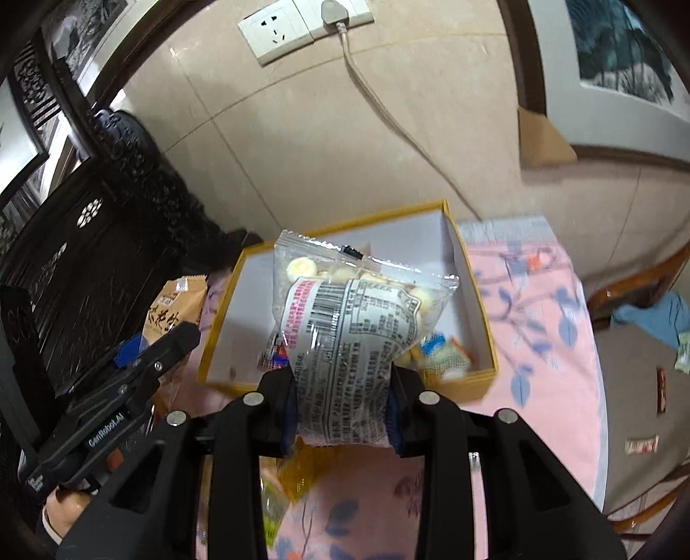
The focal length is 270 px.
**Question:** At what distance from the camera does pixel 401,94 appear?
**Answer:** around 295 millimeters

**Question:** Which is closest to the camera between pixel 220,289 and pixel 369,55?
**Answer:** pixel 369,55

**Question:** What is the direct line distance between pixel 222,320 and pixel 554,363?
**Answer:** around 446 millimeters

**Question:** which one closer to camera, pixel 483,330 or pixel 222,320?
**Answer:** pixel 483,330

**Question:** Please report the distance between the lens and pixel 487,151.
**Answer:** around 332 millimeters

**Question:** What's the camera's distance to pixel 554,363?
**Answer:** around 239 millimeters

